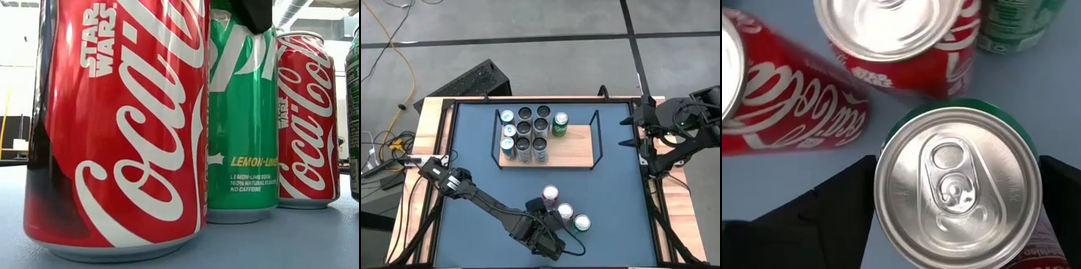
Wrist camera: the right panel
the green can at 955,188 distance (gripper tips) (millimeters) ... 19
